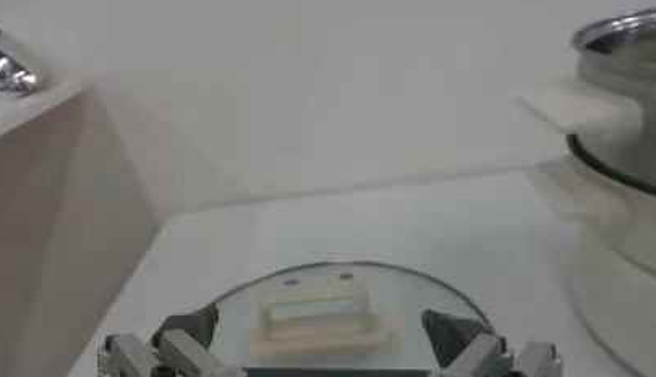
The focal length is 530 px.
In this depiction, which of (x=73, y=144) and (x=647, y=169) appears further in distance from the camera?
(x=73, y=144)

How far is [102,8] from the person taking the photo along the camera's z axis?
65.2cm

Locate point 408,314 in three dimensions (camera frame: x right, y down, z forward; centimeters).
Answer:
(7.1, 11.2, 47.6)

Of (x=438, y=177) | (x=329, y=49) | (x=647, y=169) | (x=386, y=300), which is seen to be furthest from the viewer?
(x=438, y=177)

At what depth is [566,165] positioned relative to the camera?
0.395m

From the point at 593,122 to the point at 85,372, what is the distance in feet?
1.488

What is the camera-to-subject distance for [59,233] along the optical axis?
0.779m

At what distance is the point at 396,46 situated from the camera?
2.160 feet

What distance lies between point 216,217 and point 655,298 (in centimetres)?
51.4

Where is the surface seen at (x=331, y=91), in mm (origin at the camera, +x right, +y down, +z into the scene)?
(3, -124, 682)

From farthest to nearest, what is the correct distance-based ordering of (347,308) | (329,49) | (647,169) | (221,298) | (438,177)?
(438,177) → (329,49) → (221,298) → (347,308) → (647,169)

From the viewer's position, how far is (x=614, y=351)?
39.1 cm

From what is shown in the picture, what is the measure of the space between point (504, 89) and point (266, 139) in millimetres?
310

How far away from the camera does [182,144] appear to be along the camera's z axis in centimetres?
71.7

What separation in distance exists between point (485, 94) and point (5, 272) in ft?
2.486

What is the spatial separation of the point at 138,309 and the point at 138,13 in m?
0.363

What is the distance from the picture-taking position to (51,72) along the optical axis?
2.214 feet

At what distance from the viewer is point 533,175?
0.405 m

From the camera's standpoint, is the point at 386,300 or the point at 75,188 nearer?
the point at 386,300

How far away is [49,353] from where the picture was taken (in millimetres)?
868

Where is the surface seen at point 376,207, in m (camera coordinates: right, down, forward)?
(0.060, 0.024, 0.668)

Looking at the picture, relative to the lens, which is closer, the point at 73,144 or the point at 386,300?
the point at 386,300

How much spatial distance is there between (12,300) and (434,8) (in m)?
0.771
